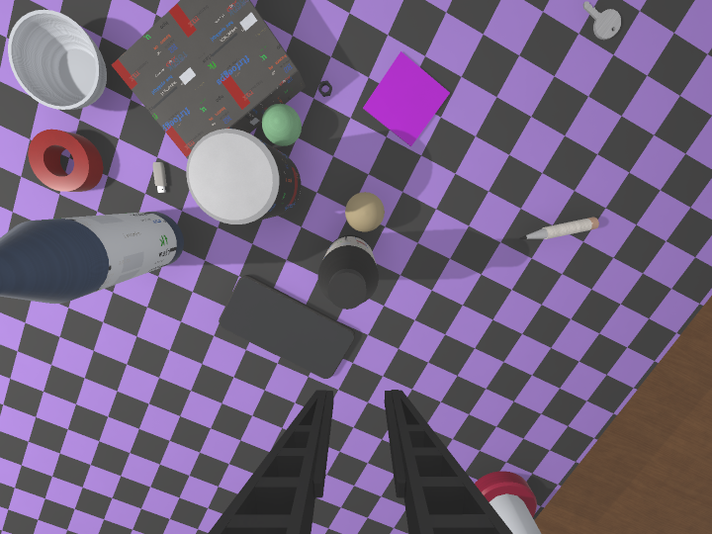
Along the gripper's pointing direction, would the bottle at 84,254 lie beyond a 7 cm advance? yes
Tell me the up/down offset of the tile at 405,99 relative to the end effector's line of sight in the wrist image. up 16.9 cm
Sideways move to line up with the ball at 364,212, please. right 0.6 cm
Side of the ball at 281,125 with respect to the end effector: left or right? left
